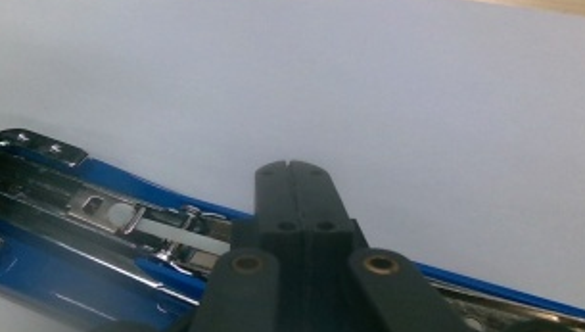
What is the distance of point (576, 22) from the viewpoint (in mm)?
256

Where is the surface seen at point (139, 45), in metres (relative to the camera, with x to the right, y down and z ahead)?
(-0.089, -0.070, 0.233)

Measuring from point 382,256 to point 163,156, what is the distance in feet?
0.41

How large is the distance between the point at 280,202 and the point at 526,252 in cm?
10.6

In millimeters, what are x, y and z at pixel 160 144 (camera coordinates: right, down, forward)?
(-59, -9, 180)

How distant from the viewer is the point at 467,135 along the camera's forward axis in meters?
0.19

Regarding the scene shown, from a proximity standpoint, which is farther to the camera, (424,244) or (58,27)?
(58,27)

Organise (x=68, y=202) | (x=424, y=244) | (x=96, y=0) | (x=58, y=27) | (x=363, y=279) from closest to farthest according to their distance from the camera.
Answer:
(x=363, y=279), (x=68, y=202), (x=424, y=244), (x=58, y=27), (x=96, y=0)

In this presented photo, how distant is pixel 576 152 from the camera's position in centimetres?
18.4

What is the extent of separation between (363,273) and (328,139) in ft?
0.40

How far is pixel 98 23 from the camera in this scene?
24.9 cm

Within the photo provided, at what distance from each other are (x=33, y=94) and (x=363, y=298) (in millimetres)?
206

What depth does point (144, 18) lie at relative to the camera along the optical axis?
254 millimetres

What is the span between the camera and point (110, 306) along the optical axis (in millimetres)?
99

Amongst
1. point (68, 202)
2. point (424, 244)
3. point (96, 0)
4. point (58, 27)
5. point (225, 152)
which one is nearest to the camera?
point (68, 202)

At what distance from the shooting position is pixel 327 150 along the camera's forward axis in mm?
181

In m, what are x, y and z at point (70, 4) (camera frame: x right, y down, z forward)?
(-0.149, -0.108, 0.265)

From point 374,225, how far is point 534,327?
0.320 feet

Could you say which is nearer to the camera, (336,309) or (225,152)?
(336,309)

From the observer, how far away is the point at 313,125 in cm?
19.1

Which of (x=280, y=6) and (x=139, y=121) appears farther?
(x=280, y=6)

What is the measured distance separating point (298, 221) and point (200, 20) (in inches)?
8.14

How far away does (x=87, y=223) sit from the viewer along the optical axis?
122 mm
